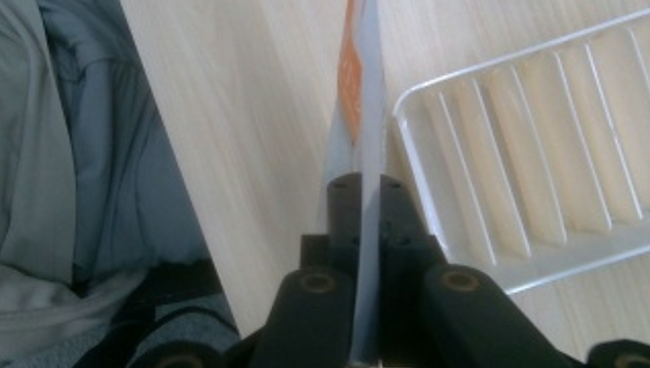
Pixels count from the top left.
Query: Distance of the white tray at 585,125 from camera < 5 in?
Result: nope
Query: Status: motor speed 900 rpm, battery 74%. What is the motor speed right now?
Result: The motor speed is 900 rpm.
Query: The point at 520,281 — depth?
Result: ~11.3 in
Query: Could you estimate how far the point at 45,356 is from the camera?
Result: ~40.1 in
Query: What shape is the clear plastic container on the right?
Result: It looks rectangular with rounded corners.
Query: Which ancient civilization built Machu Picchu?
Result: The Inca built Machu Picchu.
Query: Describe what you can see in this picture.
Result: A black gripper holds a thin white and orange packet edge-on above a pale table, with a clear ridged tray to the right and grey fabric to the left.
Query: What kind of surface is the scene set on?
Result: A light wood-grain tabletop.
